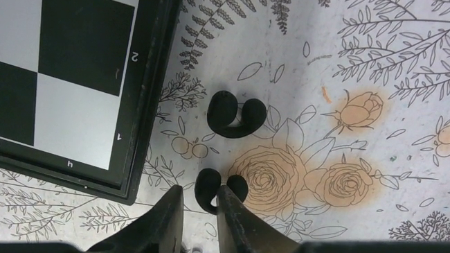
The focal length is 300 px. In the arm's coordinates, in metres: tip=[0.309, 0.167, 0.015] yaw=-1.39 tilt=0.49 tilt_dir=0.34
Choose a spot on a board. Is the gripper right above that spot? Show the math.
Board: at (35, 59)
Where the gripper would land: (200, 182)
Gap right in the image ≈ -0.065 m
Gap up in the image ≈ 0.065 m
Image right, in the arm's axes = (cos(yaw), sin(yaw)) = (cos(-1.39), sin(-1.39)) = (0.180, -0.984)
Image up, in the arm's axes = (-sin(yaw), cos(yaw)) = (0.984, 0.180)
Move = gap right × image right + gap up × image up = -0.065 × (0.180, -0.984) + 0.065 × (0.984, 0.180) = (0.052, 0.076) m
New position = tip + move = (0.309, 0.167) + (0.052, 0.076) = (0.361, 0.243) m
Length of the move = √(0.052² + 0.076²) = 0.092 m
Lined up (within 0.02 m)? 0.092 ≥ 0.02, so no
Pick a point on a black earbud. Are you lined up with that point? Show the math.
Black earbud: at (223, 106)
Where the gripper would land: (200, 182)
Gap right in the image ≈ 0.011 m
Gap up in the image ≈ 0.044 m
Image right, in the arm's axes = (cos(yaw), sin(yaw)) = (cos(-1.39), sin(-1.39)) = (0.180, -0.984)
Image up, in the arm's axes = (-sin(yaw), cos(yaw)) = (0.984, 0.180)
Move = gap right × image right + gap up × image up = 0.011 × (0.180, -0.984) + 0.044 × (0.984, 0.180) = (0.045, -0.003) m
New position = tip + move = (0.309, 0.167) + (0.045, -0.003) = (0.354, 0.164) m
Length of the move = √(0.045² + (-0.003)²) = 0.045 m
Lined up (within 0.02 m)? 0.045 ≥ 0.02, so no
